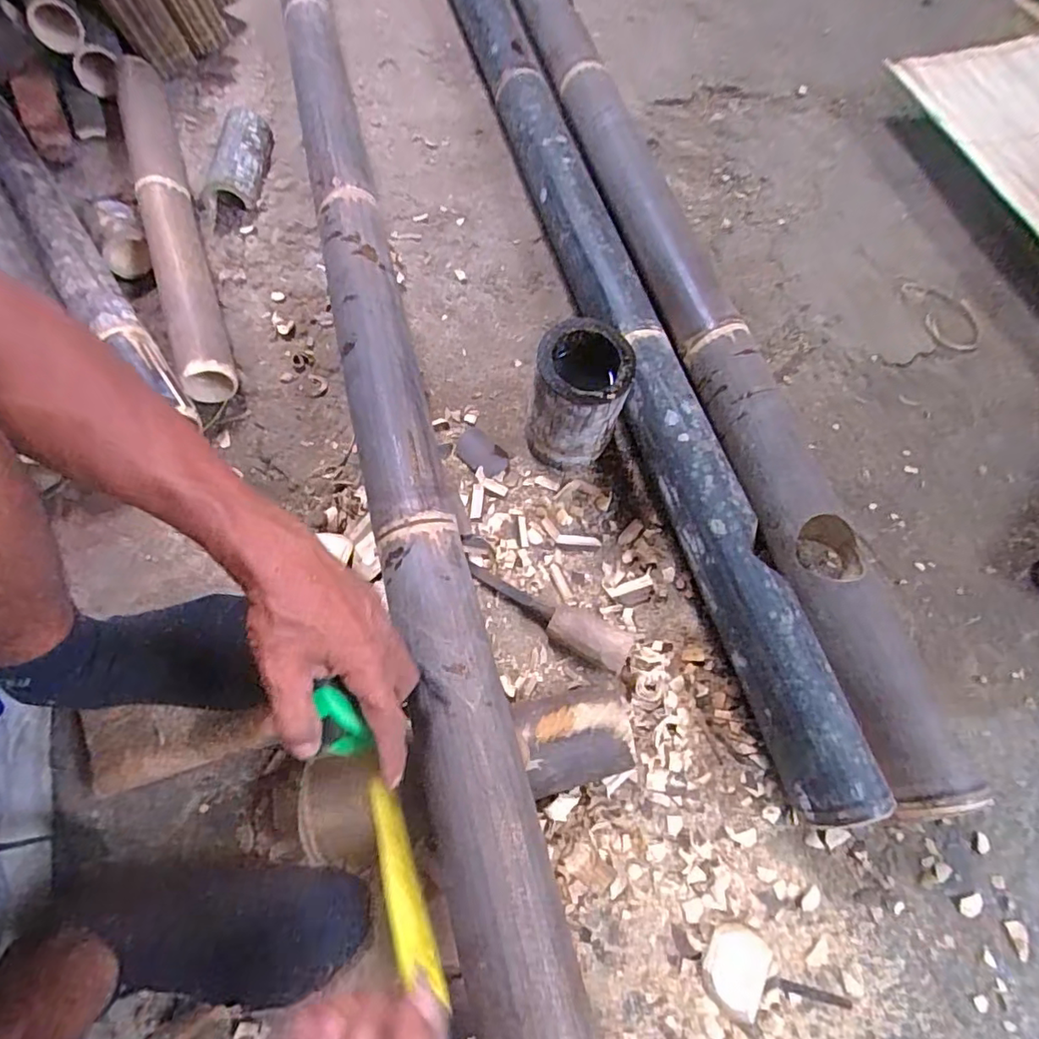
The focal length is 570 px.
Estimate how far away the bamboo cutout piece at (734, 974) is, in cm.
47.0
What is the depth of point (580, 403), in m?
0.561
